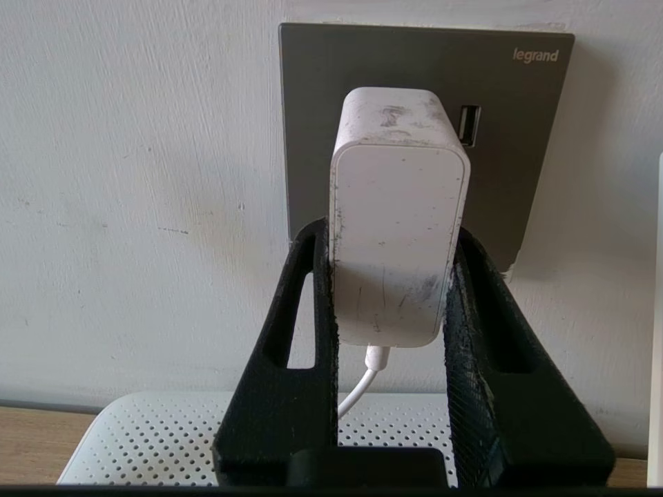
* **closer one (the dark grey wall socket seen at <510, 172>, the spot at <63, 400>):** dark grey wall socket seen at <510, 172>
* **the router seen at <179, 435> compared to the white adapter seen at <396, 228>, nearer:** white adapter
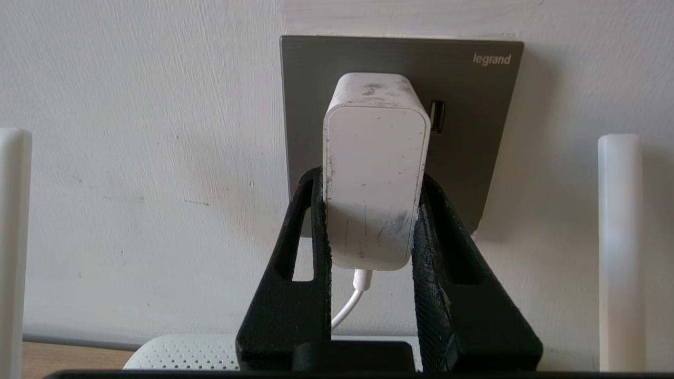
* **closer one (the small white rounded adapter seen at <375, 168>, the dark grey square wall socket seen at <473, 131>):** small white rounded adapter
* **the spot at <91, 119> compared to the spot at <76, 315>, nearer:** spot at <91, 119>
